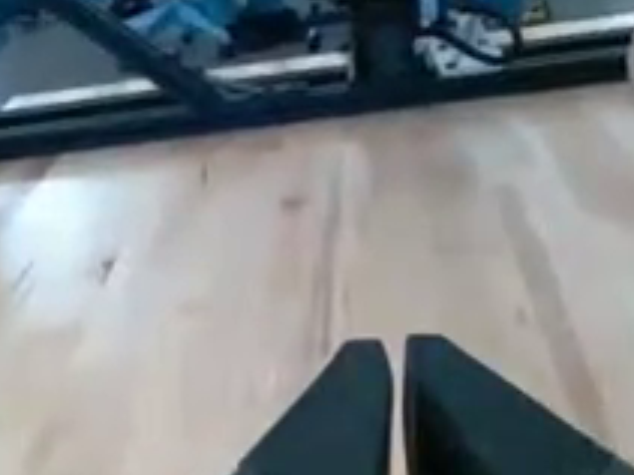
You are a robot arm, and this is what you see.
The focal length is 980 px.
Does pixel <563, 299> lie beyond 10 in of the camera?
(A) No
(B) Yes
B
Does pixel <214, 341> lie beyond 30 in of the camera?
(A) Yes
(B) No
B
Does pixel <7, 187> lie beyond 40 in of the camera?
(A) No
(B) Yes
A
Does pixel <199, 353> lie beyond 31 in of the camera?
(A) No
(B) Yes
A
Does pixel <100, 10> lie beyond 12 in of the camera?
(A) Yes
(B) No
A
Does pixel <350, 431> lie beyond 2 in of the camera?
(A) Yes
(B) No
A
